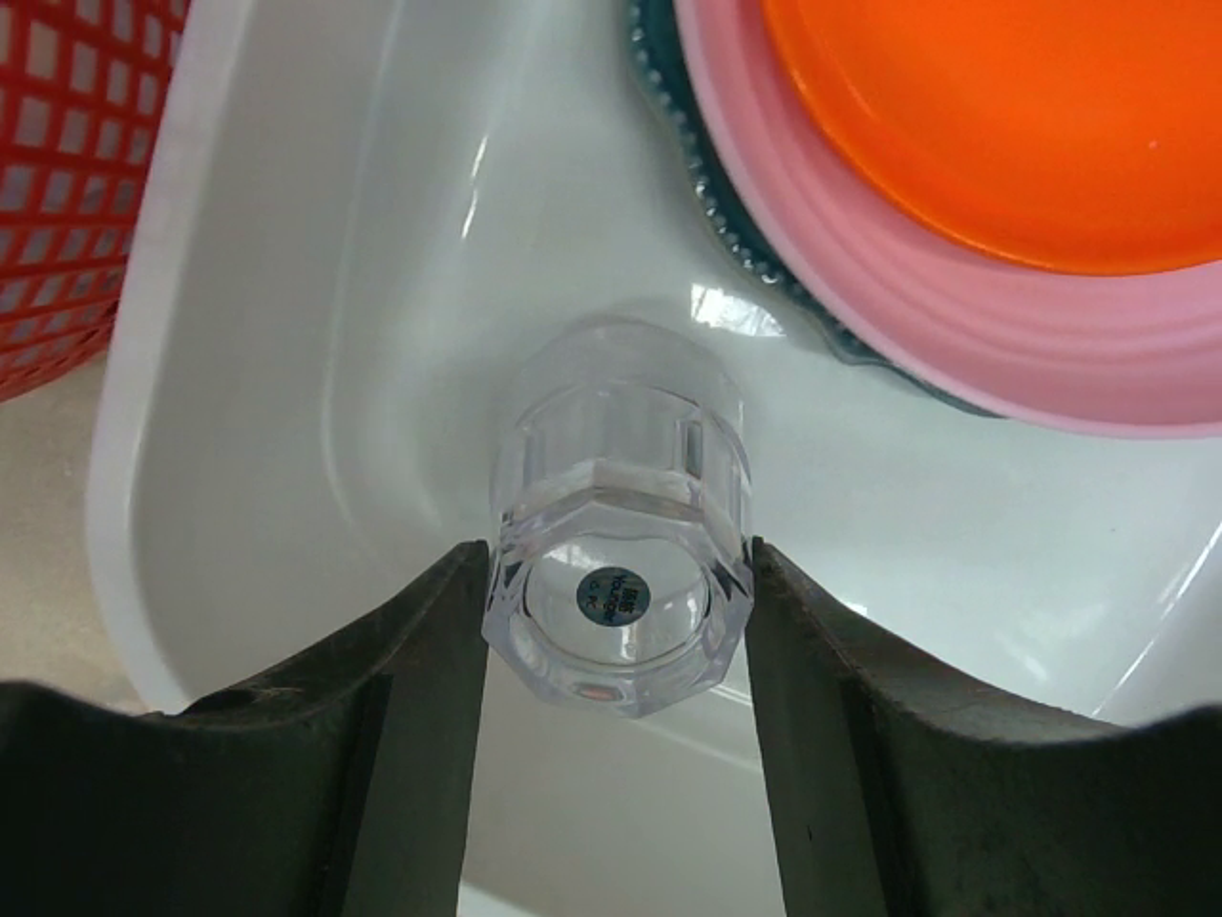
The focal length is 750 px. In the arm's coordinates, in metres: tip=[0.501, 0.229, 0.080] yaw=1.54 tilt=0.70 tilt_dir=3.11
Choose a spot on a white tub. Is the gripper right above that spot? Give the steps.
White tub: at (363, 287)
Spot straight below the gripper: (618, 560)
Offset right in the image ≈ -0.059 m
Offset up in the image ≈ 0.055 m
Image right, in the arm's axes = (cos(yaw), sin(yaw)) = (cos(1.54), sin(1.54)) = (0.031, 1.000)
Image up, in the arm's axes = (-sin(yaw), cos(yaw)) = (-1.000, 0.031)
Move = offset right × image right + offset up × image up = -0.059 × (0.031, 1.000) + 0.055 × (-1.000, 0.031) = (-0.057, -0.057) m
Target = tip + move = (0.501, 0.229) + (-0.057, -0.057) = (0.444, 0.172) m
Length of the move = √((-0.057)² + (-0.057)²) = 0.081 m
Lined up (within 0.02 m)? 0.081 ≥ 0.02, so no
